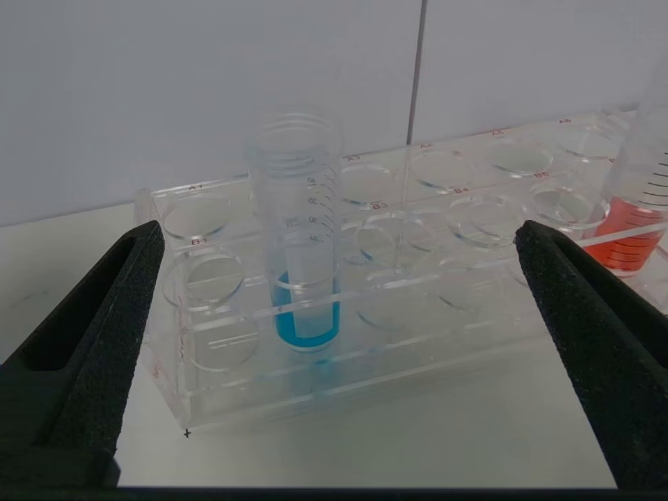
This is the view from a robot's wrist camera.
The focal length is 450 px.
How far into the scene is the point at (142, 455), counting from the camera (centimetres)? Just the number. 19.1
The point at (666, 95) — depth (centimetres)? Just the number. 16.1
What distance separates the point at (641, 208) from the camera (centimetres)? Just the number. 18.6
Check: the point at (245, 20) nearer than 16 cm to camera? no
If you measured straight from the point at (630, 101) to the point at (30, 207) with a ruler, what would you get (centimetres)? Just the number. 47.2
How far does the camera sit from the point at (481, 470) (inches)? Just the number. 7.4
